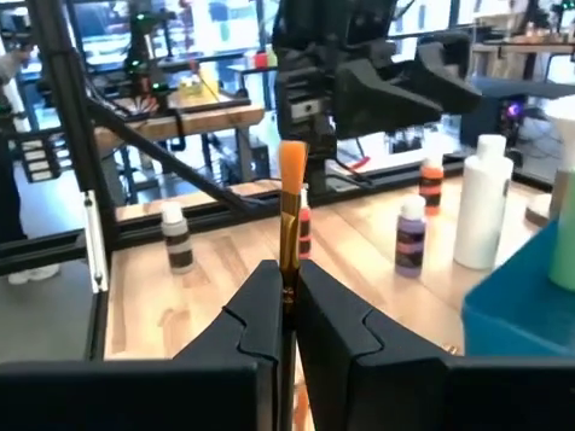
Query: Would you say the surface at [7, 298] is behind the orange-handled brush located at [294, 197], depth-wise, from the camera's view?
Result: yes
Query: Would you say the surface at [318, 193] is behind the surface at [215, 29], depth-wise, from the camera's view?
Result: no
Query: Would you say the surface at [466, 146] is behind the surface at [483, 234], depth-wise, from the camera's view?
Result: yes
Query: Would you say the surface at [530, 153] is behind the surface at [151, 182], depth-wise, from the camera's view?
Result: yes
